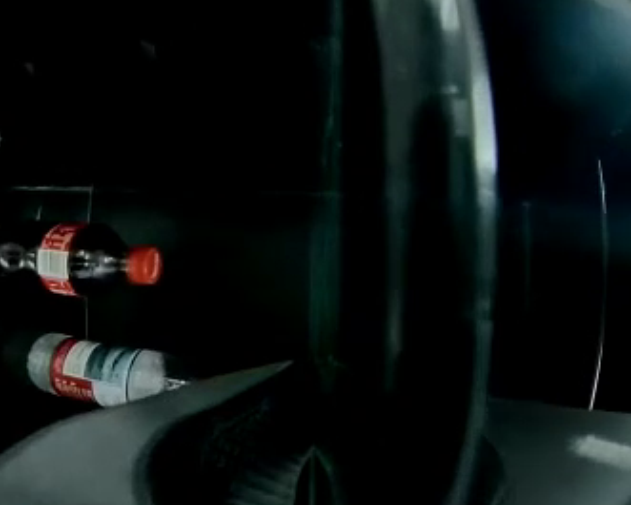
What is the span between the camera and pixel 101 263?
18.8 centimetres

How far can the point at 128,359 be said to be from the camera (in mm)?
230

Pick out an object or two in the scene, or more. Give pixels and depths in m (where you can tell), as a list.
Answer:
- shelf [401,122]
- clear cap [96,368]
- red cap [145,265]: 0.199 m

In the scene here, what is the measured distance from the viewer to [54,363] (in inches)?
8.35

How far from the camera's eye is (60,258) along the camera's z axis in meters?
0.170

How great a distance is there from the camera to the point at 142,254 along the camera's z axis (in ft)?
0.656
